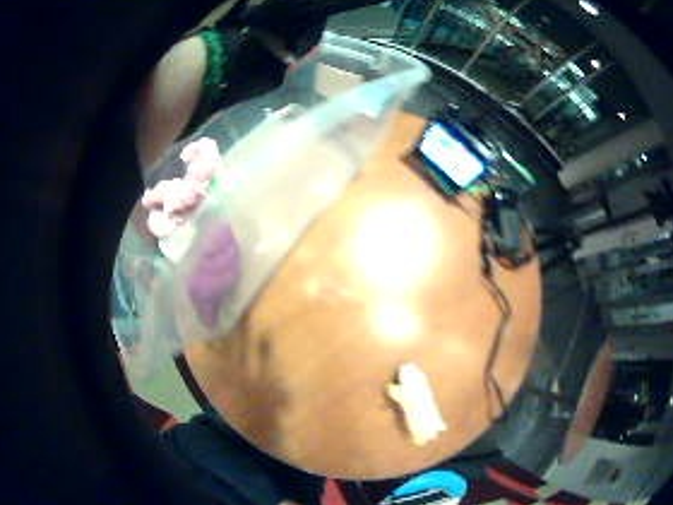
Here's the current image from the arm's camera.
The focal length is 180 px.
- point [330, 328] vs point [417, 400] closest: point [417, 400]
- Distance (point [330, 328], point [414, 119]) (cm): 47.2
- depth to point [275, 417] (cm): 20.1
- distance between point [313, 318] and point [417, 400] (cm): 16.7
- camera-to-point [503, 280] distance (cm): 23.6
